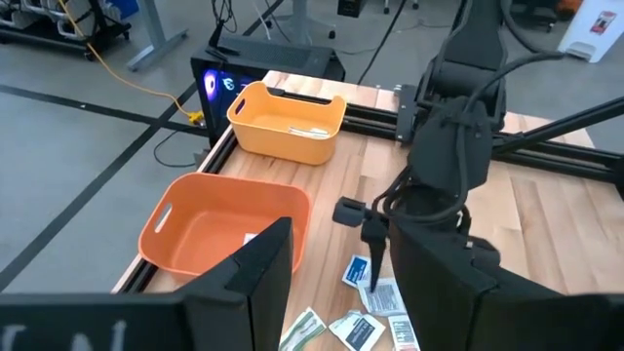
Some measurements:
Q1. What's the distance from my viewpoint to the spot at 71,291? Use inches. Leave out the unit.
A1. 48.8

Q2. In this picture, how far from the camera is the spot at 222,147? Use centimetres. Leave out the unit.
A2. 59.4

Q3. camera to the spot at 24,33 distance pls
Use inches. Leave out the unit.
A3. 94.3

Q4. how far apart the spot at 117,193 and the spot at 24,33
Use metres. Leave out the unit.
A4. 1.885

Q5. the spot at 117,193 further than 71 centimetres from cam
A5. yes

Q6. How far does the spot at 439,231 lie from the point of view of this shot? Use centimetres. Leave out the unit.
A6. 27.8

